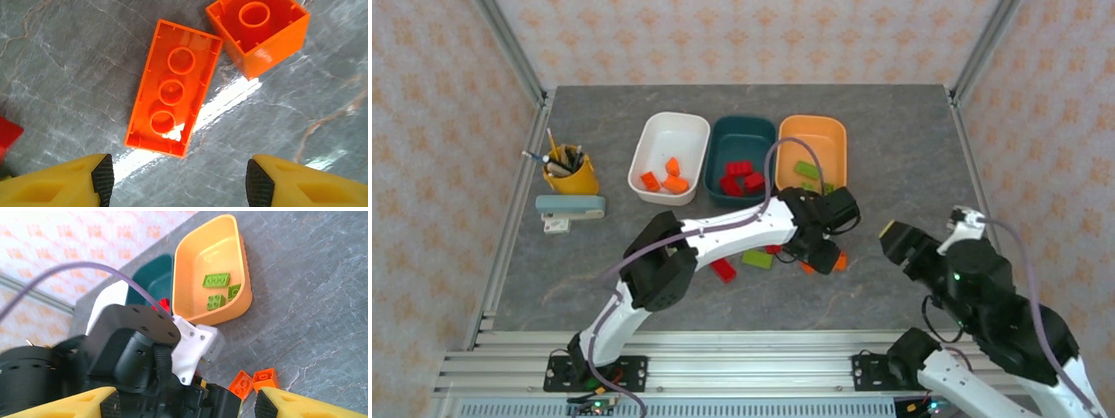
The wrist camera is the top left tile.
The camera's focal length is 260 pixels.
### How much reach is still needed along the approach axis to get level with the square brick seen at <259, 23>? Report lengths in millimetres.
38 millimetres

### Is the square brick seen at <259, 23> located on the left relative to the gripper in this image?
No

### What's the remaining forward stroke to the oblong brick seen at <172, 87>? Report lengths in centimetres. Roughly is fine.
4 centimetres

